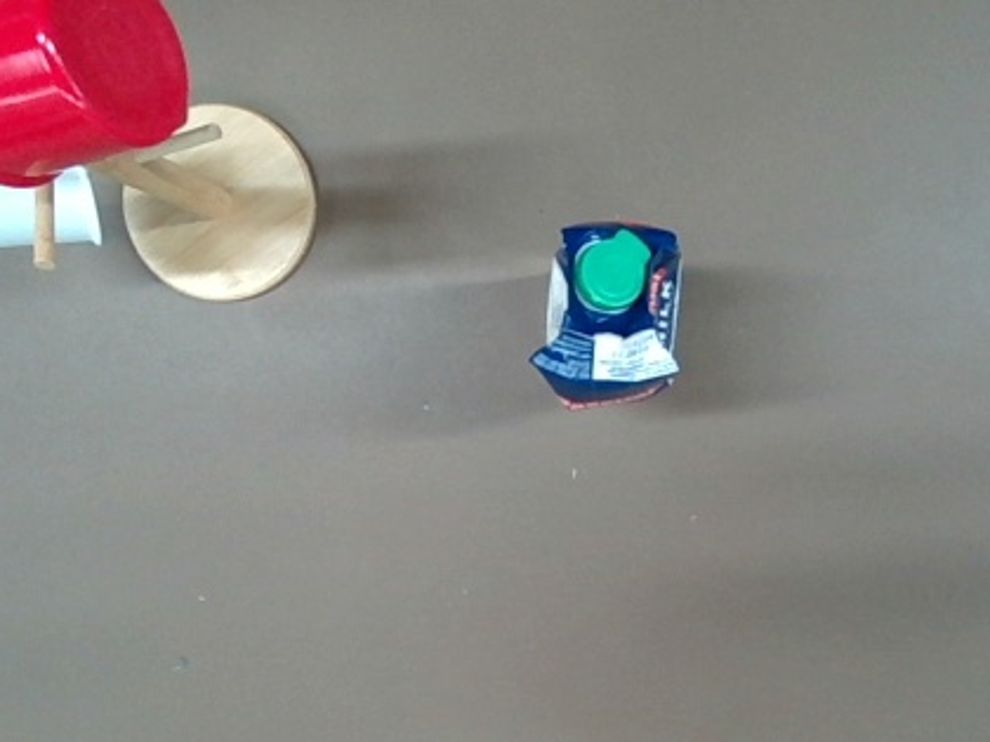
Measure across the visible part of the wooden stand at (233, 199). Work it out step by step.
Actual size ≈ 12.3 cm
Edges: (164, 282), (286, 138)
Size in pixels = √((286 - 164)² + (282 - 138)²) = 189 px
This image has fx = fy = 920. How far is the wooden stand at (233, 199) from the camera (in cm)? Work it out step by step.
Distance = focal length · actual size / size in pixels = 920 · 12.3 / 189 = 59.9 cm
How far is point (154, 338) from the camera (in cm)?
61.2
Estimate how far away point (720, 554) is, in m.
0.622
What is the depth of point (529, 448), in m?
0.616
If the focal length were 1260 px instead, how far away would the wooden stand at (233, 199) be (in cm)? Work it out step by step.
Distance = focal length · actual size / size in pixels = 1260 · 12.3 / 189 = 82.0 cm
